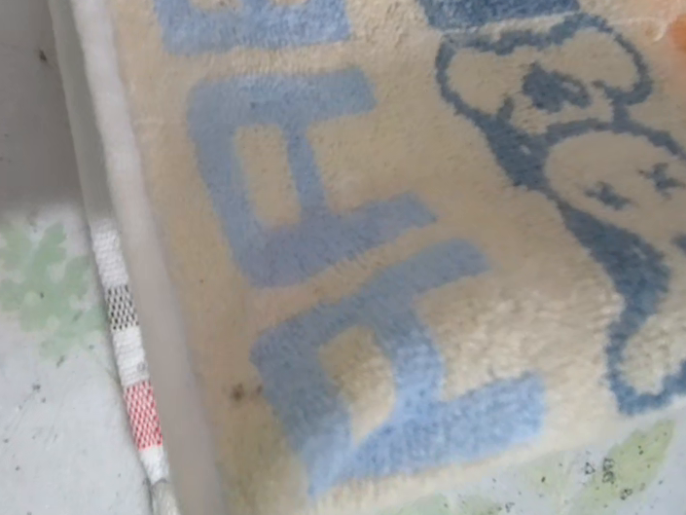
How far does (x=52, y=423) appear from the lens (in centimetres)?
14.7

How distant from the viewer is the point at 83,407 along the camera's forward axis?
0.493 feet

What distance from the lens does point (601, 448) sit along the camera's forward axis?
26.8 cm

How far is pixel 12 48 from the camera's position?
0.122m

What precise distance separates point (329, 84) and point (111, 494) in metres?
0.108

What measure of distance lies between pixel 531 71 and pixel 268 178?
67 mm

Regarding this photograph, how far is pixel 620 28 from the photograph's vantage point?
16.7cm

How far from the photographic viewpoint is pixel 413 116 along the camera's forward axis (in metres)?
0.140

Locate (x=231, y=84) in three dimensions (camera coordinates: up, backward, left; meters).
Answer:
(0.033, -0.128, 0.023)

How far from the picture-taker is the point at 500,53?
153 millimetres

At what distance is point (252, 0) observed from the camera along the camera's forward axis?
0.427ft

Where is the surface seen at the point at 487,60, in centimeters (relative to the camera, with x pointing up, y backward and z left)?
(4.1, -15.1, -3.0)

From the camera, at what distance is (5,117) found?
4.91 inches

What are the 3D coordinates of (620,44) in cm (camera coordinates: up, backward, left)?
(4.7, -16.5, -6.3)
